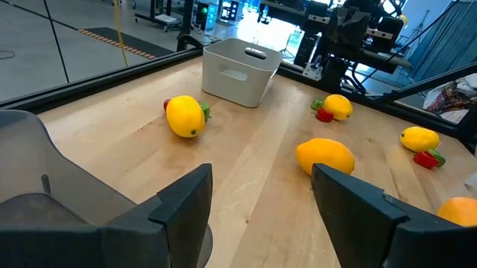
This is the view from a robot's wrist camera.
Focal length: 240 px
> Distance from the yellow lemon-sized fruit at (x=184, y=112) to the orange fruit at (x=457, y=211), in cm?
around 35.9 cm
> What distance separates the orange fruit at (x=457, y=211) from the camera, in cm?
around 28.7 cm
> Would the yellow lemon-sized fruit at (x=184, y=112) make it through a 10 cm-wide passage? Yes or no?
yes
> Distance of the yellow lemon-sized fruit at (x=184, y=112) from the lens, in cm?
around 32.2 cm
